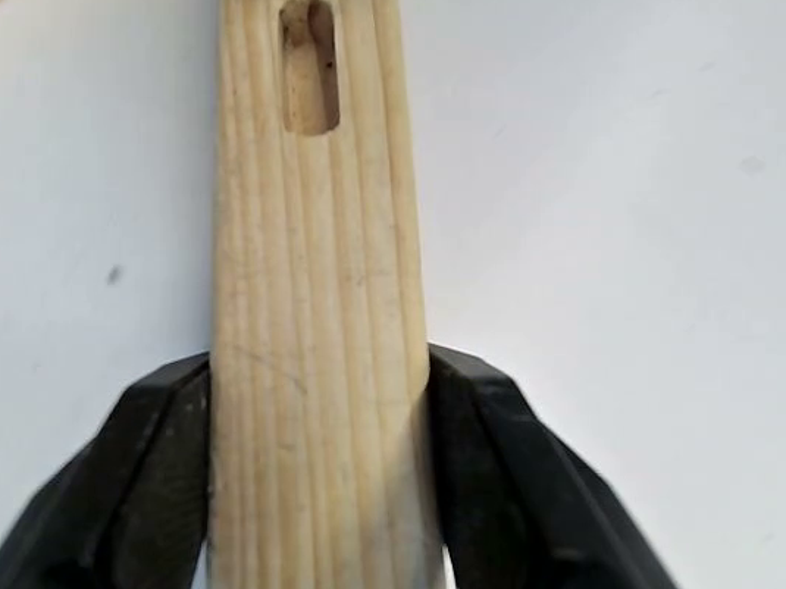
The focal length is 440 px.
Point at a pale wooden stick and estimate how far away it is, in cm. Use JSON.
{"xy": [323, 526], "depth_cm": 7.7}
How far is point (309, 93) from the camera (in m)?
0.10
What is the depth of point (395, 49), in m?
0.09
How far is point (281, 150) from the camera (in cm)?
9.0
